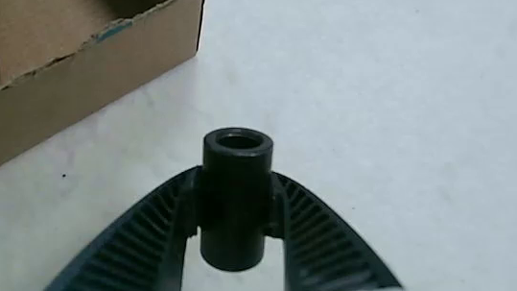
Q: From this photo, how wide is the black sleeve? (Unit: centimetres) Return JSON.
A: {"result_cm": 2.1}
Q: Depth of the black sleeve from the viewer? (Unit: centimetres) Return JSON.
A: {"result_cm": 12.1}
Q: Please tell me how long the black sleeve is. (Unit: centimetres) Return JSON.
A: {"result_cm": 4.3}
